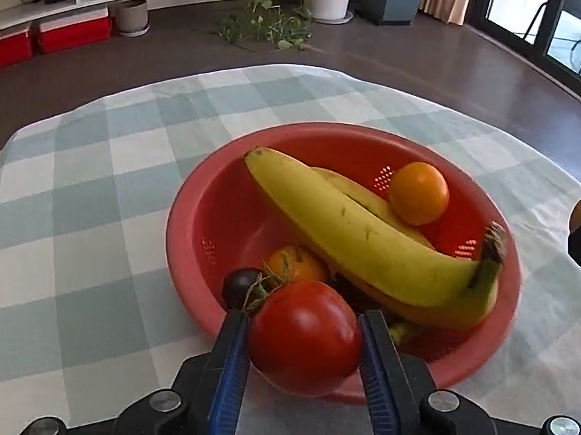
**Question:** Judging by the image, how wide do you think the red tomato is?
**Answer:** About 0.032 m.

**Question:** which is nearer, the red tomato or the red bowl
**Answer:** The red tomato, by the look of it.

